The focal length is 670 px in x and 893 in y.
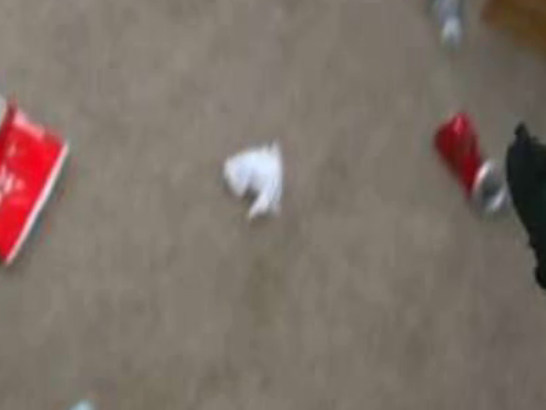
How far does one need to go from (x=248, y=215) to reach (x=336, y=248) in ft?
0.38

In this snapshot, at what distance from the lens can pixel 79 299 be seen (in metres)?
0.69

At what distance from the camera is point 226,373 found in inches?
27.59

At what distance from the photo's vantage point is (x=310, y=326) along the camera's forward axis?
0.78 m

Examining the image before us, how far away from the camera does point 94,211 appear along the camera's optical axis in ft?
2.54

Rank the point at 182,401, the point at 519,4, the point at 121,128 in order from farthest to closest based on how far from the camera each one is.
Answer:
the point at 519,4 → the point at 121,128 → the point at 182,401

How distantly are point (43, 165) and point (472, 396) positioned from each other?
0.53m

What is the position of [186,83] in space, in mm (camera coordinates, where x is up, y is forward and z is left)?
(135, 985, 130)

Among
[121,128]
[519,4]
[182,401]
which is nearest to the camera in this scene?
[182,401]

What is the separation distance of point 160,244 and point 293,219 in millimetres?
189

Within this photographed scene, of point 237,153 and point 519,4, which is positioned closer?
point 237,153

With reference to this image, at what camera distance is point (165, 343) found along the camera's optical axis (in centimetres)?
69.8

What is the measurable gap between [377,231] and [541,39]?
2.289ft

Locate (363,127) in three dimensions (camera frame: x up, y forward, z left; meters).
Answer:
(0.090, 1.060, -0.135)

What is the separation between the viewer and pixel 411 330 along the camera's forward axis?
83.0 centimetres

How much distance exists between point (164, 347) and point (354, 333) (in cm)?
22.8

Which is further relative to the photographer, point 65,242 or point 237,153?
point 237,153

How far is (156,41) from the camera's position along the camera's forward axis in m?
1.03

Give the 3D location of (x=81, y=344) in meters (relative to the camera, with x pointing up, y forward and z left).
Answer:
(-0.106, 0.662, 0.193)

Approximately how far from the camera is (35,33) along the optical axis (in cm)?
94.3

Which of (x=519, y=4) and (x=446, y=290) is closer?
(x=446, y=290)

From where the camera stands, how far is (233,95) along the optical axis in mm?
1004

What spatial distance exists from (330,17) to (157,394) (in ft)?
2.44
